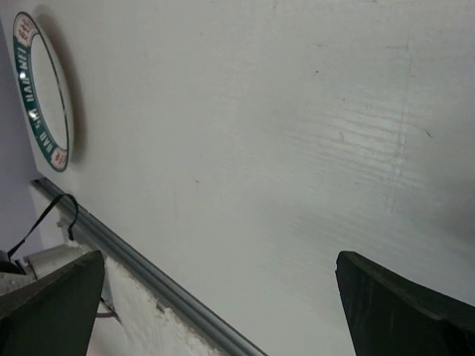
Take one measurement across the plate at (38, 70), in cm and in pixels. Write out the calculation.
Actual span ≈ 19.2 cm
Edges: (24, 12), (63, 169)
Span in the image = √((63 − 24)² + (169 − 12)²) = 162 px
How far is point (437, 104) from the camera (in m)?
0.142
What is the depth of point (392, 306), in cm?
10.1
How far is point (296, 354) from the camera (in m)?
0.252
